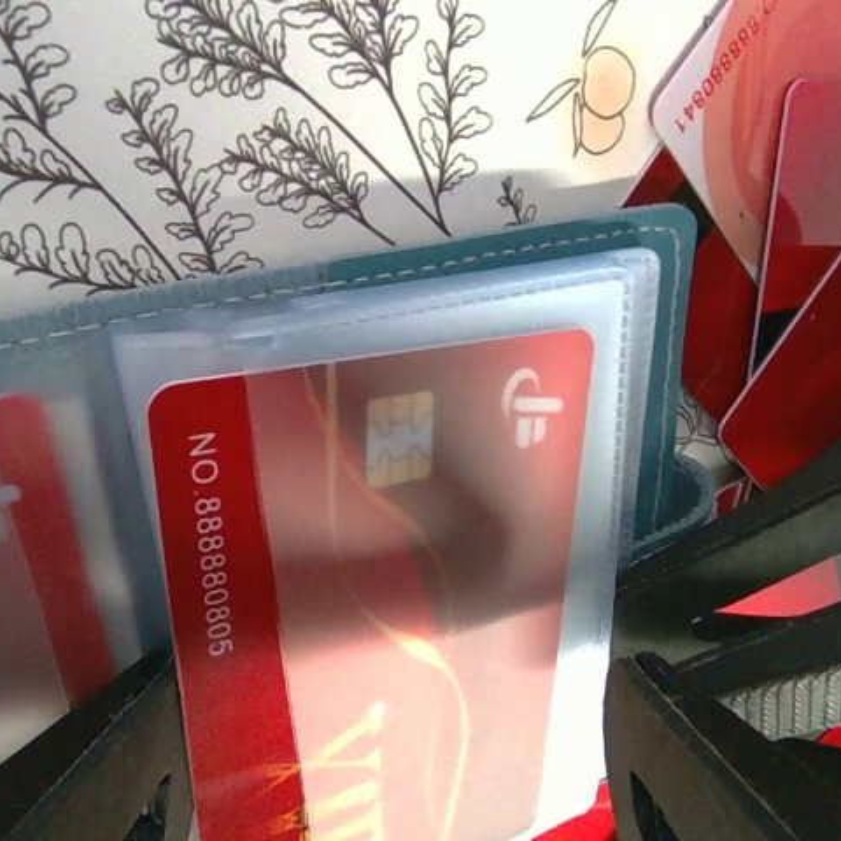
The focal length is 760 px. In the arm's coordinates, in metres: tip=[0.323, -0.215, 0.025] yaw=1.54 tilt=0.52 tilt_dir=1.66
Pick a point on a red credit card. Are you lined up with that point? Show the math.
Red credit card: at (370, 477)
Going straight down, the gripper lands at: (396, 679)
Error right in the image ≈ -0.003 m
Error up in the image ≈ 0.029 m
Image right, in the arm's axes = (cos(yaw), sin(yaw)) = (cos(1.54), sin(1.54)) = (0.031, 1.000)
Image up, in the arm's axes = (-sin(yaw), cos(yaw)) = (-1.000, 0.031)
Move = error right × image right + error up × image up = -0.003 × (0.031, 1.000) + 0.029 × (-1.000, 0.031) = (-0.029, -0.002) m
Target = tip + move = (0.323, -0.215) + (-0.029, -0.002) = (0.294, -0.217) m
Distance to move = √((-0.029)² + (-0.002)²) = 0.029 m
Lined up (within 0.02 m)? 0.029 ≥ 0.02, so no
